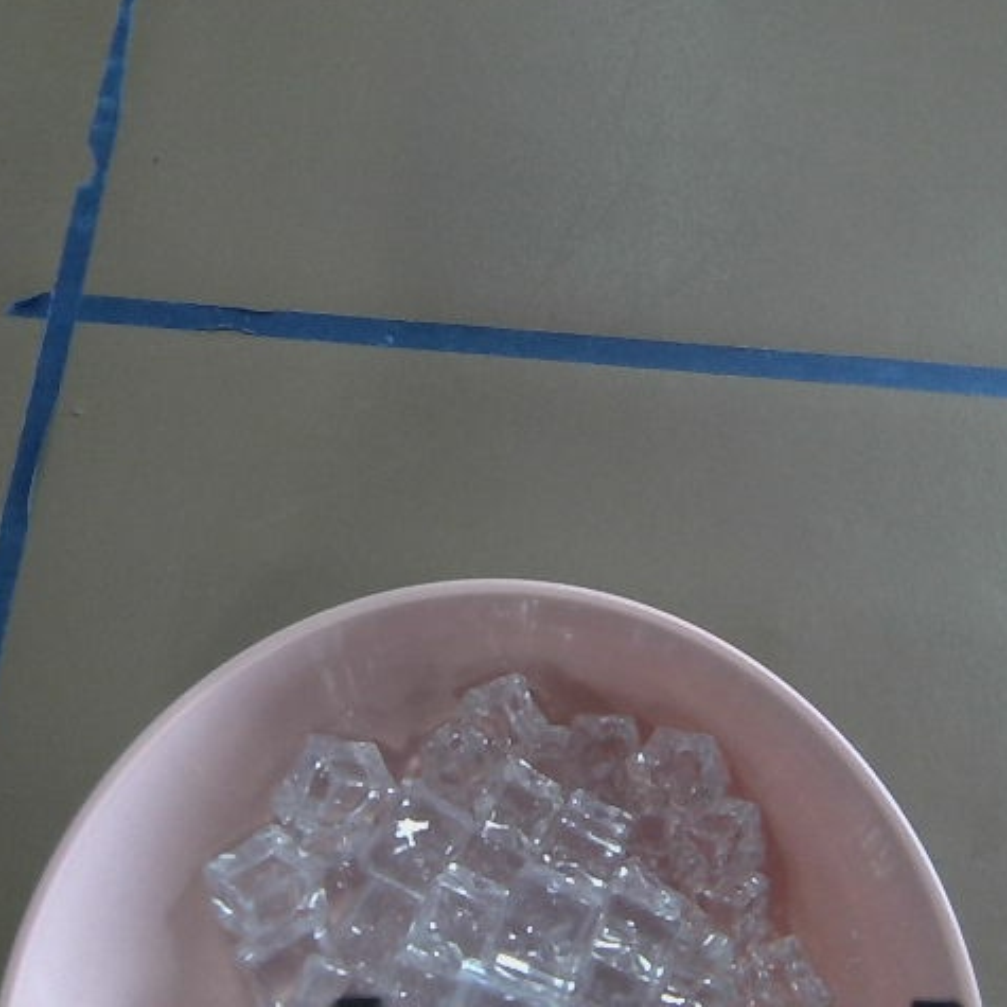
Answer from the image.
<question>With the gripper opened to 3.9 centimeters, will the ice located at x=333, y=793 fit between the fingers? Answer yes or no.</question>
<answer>Yes</answer>
